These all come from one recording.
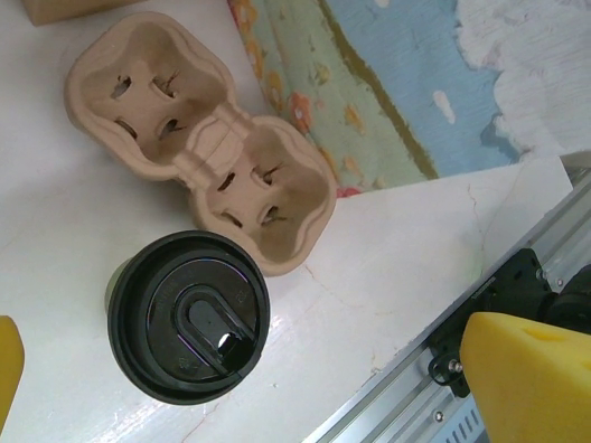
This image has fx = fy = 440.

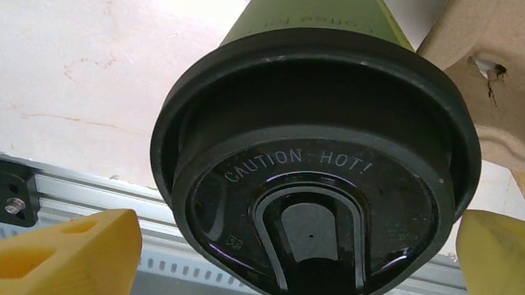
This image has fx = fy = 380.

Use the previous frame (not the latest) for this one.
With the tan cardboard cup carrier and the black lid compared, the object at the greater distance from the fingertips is the tan cardboard cup carrier.
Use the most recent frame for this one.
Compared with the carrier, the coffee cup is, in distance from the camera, closer.
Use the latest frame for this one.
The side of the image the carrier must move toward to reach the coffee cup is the left.
